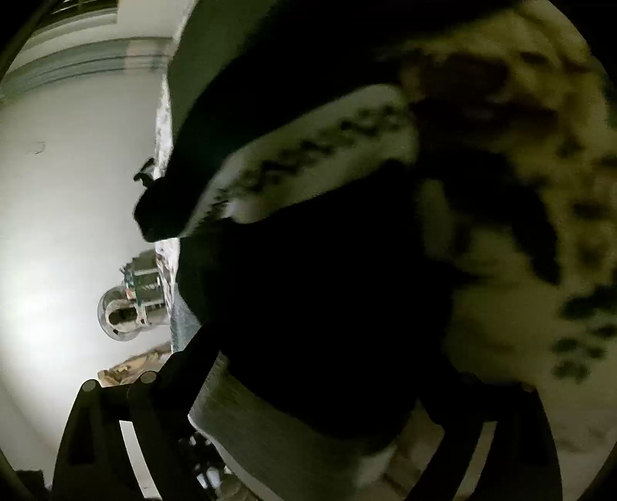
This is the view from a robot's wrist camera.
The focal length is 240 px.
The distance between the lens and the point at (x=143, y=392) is 6.2cm.
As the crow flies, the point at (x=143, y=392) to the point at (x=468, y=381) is 12.1cm.
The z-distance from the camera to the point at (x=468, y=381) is 6.5cm.
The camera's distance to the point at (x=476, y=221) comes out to 6.1cm.
